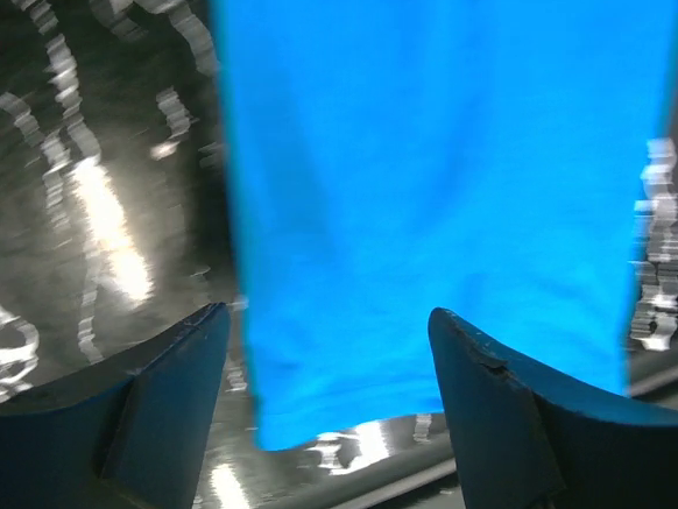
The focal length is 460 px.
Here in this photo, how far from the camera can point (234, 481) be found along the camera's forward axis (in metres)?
0.24

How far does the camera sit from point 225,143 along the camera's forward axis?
0.19 meters

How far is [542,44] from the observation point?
8.06 inches

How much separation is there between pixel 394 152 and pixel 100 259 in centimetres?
13.6

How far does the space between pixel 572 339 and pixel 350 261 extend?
145 mm

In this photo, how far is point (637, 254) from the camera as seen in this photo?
266mm

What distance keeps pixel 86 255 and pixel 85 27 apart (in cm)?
8.9

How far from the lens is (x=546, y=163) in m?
0.23

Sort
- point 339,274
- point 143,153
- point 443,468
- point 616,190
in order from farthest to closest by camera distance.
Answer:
point 443,468 > point 616,190 > point 339,274 > point 143,153

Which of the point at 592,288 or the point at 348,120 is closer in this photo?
the point at 348,120

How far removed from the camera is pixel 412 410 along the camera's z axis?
24.9 cm

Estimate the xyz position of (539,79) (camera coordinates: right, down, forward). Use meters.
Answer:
(0.093, -0.081, 0.210)

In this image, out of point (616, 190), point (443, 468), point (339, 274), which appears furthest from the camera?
point (443, 468)

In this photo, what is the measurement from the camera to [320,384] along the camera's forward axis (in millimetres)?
232

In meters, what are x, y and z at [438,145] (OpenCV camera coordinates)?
(0.046, -0.050, 0.209)

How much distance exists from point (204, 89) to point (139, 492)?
0.501ft

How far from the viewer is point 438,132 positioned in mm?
207

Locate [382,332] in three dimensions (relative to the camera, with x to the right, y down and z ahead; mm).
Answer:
(22, 40, 232)

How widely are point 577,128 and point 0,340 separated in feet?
0.93

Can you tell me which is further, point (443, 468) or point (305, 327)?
point (443, 468)

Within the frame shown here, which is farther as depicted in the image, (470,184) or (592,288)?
(592,288)

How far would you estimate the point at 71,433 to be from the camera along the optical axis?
6.0 centimetres

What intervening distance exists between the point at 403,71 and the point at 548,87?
7.2 cm
